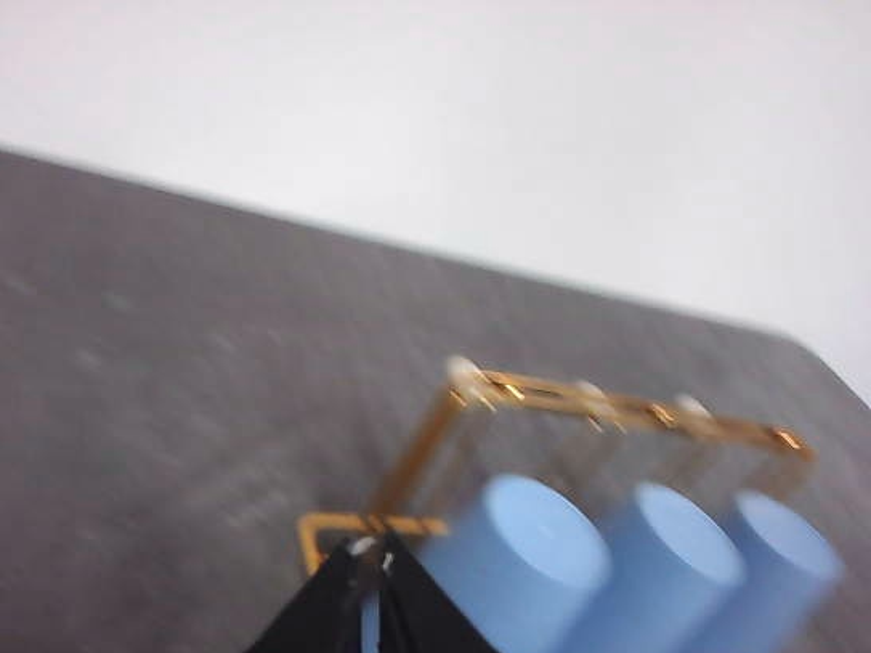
Measured along the approach axis, the fingertips are short of the rack located at [615, 406] by 0.220 m.
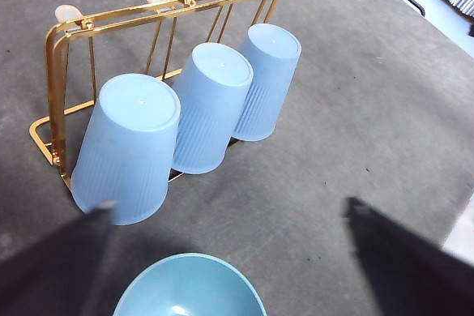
Measured along the approach axis, the fingertips are short of the bowl located at [188, 287] by 0.142 m.
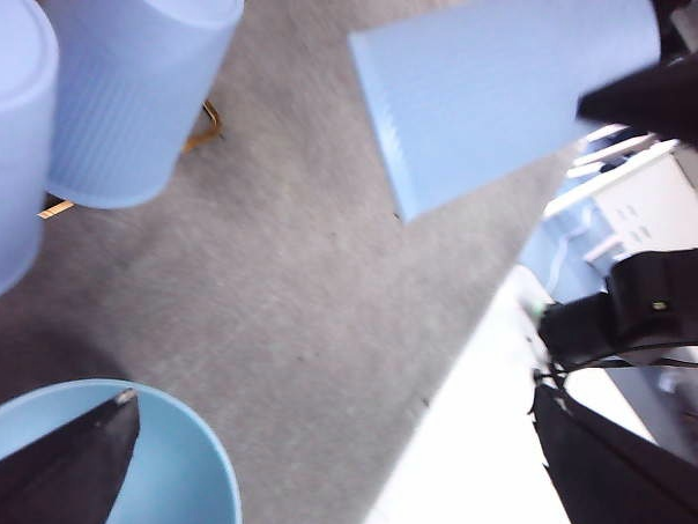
Measured along the approach axis, the fingertips are short of the bowl located at [177, 486] by 0.109 m.
